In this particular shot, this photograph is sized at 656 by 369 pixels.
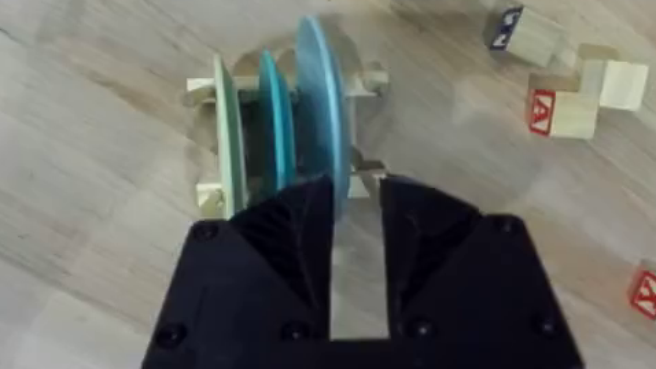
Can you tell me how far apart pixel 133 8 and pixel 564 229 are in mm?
335

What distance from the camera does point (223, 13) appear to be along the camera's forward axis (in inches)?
12.46

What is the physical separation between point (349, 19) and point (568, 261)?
243 mm

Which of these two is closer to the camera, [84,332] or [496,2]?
[496,2]

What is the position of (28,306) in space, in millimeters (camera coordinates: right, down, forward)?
(-204, 83, 359)

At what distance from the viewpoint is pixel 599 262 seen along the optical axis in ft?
1.238

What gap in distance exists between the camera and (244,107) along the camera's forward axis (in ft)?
1.069

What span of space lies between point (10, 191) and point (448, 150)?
0.292 metres

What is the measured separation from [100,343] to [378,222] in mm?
213

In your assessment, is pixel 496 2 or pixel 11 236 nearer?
pixel 496 2

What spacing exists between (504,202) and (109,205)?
27.4 centimetres

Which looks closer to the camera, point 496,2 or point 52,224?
point 496,2

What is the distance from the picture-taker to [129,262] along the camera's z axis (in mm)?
355

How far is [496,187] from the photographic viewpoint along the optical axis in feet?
1.171

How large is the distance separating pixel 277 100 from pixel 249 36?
121mm

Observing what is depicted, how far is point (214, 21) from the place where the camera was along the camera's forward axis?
0.317 m

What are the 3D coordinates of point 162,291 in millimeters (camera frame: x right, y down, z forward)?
(-115, 74, 362)

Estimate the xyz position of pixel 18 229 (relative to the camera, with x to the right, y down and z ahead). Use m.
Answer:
(-0.204, 0.029, 0.345)

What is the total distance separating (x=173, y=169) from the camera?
1.116ft

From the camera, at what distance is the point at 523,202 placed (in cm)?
36.1

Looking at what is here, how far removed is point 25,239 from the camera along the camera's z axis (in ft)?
1.138
